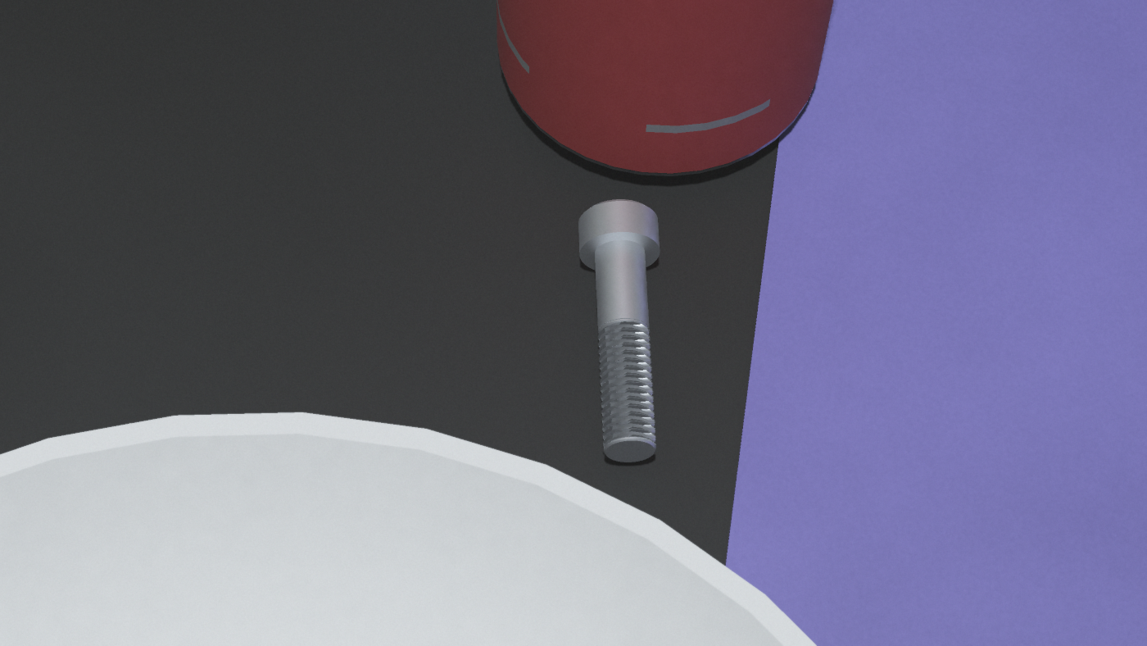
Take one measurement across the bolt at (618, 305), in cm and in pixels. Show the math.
True size ≈ 4.1 cm
Edges: (618, 199), (618, 461)
Size in pixels = 461 − 199 = 262 px
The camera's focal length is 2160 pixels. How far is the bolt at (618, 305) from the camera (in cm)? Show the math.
Depth = focal length × true size ÷ size in pixels = 2160 × 4.1 ÷ 262 = 33.8 cm
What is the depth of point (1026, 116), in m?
0.353
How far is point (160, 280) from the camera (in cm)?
33.5
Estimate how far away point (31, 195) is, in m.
0.342
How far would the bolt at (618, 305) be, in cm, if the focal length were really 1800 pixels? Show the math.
Depth = focal length × true size ÷ size in pixels = 1800 × 4.1 ÷ 262 = 28.2 cm
